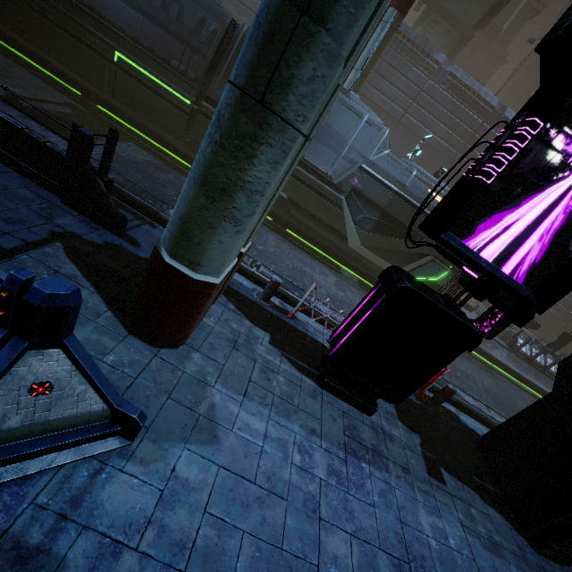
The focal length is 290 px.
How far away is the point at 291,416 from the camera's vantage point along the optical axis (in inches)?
157

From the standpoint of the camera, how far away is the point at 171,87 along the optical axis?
11156 millimetres

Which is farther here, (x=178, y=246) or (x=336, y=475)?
(x=336, y=475)

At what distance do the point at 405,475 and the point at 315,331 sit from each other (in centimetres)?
289

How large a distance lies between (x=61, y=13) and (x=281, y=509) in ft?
55.3

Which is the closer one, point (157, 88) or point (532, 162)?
point (532, 162)

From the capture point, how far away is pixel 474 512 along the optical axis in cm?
454

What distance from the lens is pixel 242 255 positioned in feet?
14.2

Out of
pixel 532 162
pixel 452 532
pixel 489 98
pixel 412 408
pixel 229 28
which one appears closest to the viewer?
pixel 532 162

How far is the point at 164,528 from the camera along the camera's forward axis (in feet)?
7.73

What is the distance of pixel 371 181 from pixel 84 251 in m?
10.5

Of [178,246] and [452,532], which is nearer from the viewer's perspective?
[178,246]

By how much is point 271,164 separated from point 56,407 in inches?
106

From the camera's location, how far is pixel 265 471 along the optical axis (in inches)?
126

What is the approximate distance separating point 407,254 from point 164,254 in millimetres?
11929

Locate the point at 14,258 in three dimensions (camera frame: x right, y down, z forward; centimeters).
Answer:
(-334, -34, 353)

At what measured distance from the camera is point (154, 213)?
7285 millimetres

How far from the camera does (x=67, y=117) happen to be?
10508 millimetres

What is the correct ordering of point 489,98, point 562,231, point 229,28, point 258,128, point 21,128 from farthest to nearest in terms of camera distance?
point 489,98
point 229,28
point 21,128
point 562,231
point 258,128

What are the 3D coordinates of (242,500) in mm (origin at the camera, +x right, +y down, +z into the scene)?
(-430, 2133, 2838)

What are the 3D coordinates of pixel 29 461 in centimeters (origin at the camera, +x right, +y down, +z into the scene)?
(-197, 135, 220)

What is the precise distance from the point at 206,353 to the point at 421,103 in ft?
96.4

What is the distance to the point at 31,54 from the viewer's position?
1227 centimetres
